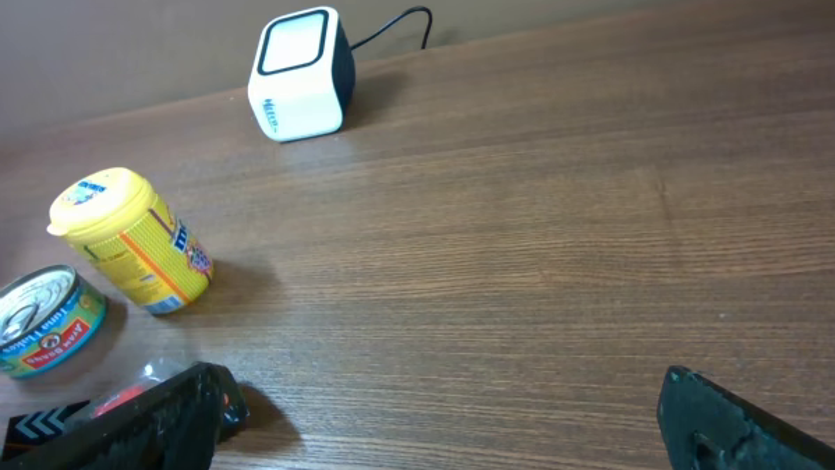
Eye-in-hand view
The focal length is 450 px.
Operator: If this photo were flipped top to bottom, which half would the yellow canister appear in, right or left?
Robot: Left
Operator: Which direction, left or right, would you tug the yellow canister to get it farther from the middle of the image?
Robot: Left
